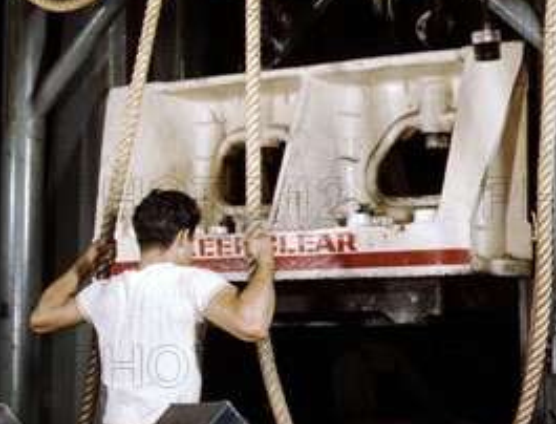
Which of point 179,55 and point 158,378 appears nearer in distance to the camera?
point 158,378

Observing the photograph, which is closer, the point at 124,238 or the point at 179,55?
the point at 124,238

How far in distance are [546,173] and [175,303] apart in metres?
1.33

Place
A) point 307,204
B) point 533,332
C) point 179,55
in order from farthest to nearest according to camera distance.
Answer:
1. point 179,55
2. point 307,204
3. point 533,332

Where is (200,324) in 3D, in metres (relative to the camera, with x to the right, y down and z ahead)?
(-0.27, 0.39, 4.73)

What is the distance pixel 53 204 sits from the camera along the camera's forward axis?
649 cm

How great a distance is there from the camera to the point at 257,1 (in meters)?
4.85

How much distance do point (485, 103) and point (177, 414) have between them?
1797 mm

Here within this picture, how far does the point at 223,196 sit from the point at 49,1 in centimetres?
116

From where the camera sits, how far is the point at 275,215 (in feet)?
17.7

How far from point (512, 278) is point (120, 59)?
2215mm

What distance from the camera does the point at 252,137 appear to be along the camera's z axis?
4.80 metres

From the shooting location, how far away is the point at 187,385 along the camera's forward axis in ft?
15.3

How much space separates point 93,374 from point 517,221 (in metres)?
1.73

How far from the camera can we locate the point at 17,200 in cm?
620

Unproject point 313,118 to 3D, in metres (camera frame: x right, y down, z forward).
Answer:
(0.14, -0.37, 5.38)

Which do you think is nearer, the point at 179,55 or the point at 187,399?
the point at 187,399

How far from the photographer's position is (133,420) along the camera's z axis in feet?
15.5

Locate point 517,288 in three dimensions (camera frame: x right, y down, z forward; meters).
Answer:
(1.04, 0.33, 5.94)

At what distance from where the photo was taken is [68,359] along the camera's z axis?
6314 millimetres

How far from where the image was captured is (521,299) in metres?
5.34

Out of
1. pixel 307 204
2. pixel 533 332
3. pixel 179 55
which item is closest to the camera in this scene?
pixel 533 332

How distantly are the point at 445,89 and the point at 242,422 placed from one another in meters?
1.96
